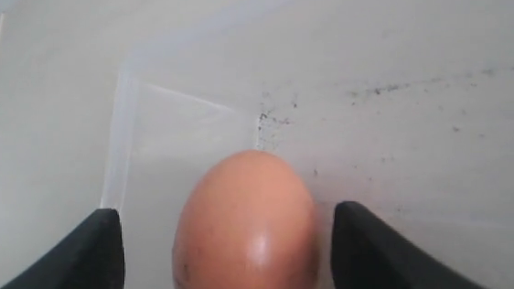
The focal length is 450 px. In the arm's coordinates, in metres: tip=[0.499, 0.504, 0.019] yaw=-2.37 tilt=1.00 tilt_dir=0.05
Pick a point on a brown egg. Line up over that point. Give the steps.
Brown egg: pixel (246, 247)
Going straight down, the gripper lands at: (225, 241)
Offset right in the image ≈ 0.011 m
Offset up in the image ≈ -0.001 m
Image right, in the arm's axes = (cos(yaw), sin(yaw)) = (cos(-2.37), sin(-2.37)) = (-0.717, -0.697)
Image up, in the arm's axes = (-sin(yaw), cos(yaw)) = (0.697, -0.717)
Move = offset right × image right + offset up × image up = 0.011 × (-0.717, -0.697) + (-0.001) × (0.697, -0.717) = (-0.009, -0.007) m
Goal = tip + move = (0.499, 0.504) + (-0.009, -0.007) = (0.490, 0.497) m
Distance to move = √((-0.009)² + (-0.007)²) = 0.011 m
Lined up already (within 0.02 m)? 0.011 < 0.02, so yes
